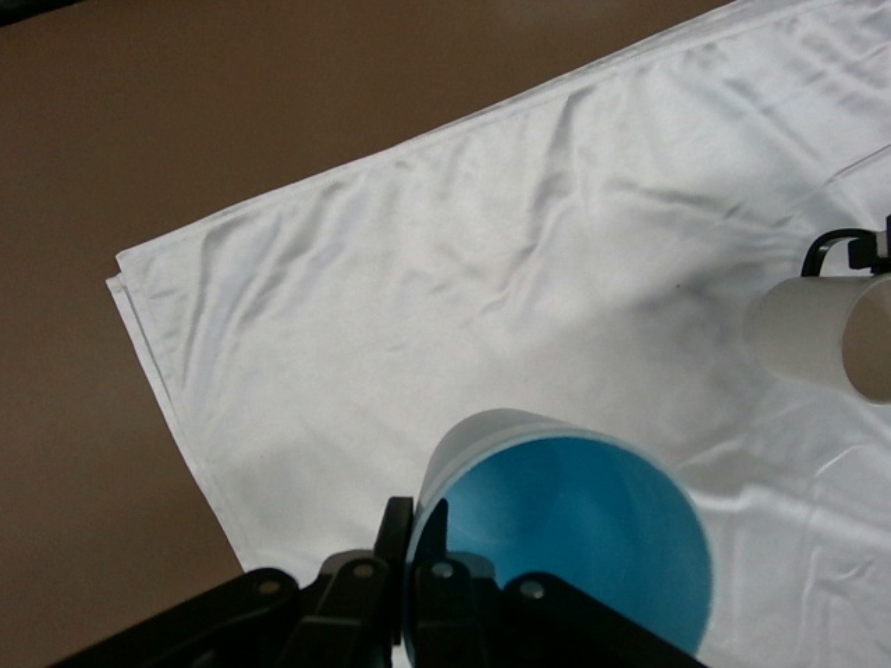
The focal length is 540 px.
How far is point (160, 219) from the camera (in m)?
0.43
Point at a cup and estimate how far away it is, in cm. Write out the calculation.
Location: (817, 330)
Edges: (819, 277), (819, 383)
Size in the image = 383 - 277 = 106 px
Real size: about 8.2 cm
Depth = focal length * real size / size in the image = 540 * 8.2 / 106 = 41.8 cm
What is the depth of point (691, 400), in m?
0.48
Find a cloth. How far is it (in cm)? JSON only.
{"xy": [561, 256], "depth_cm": 46.0}
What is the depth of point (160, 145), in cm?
42.8
